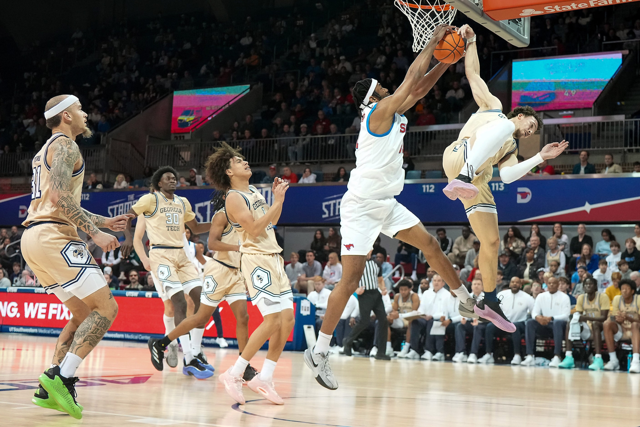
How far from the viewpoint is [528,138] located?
15.9m

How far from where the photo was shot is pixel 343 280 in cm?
570

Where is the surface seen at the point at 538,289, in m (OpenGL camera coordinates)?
(3.64, -1.26, -11.54)

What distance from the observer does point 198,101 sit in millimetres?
23594

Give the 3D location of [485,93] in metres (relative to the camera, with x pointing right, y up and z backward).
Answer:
(1.41, 1.02, -5.88)

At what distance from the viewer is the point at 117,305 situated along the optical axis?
4.95m

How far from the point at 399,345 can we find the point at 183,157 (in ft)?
34.3

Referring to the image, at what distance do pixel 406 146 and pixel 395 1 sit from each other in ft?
37.5

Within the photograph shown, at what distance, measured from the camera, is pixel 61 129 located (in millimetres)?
5145

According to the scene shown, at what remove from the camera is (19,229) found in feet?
64.6

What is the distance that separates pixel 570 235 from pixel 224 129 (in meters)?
11.6

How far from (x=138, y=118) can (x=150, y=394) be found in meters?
18.3

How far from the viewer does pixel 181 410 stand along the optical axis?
5137mm

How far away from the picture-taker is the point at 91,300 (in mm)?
4934

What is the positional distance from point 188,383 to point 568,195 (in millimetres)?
9966

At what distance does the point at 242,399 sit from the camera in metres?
5.55

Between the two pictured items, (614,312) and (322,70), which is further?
(322,70)

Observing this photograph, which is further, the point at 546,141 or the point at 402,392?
the point at 546,141

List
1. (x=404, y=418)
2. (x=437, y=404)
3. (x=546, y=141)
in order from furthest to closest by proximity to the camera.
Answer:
(x=546, y=141) > (x=437, y=404) > (x=404, y=418)

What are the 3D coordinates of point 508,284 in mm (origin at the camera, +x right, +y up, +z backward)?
(3393, -1268, -12414)

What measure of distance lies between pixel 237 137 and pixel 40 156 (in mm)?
15370

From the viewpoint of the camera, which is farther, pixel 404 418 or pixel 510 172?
pixel 510 172

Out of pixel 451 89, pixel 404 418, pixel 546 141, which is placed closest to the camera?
pixel 404 418
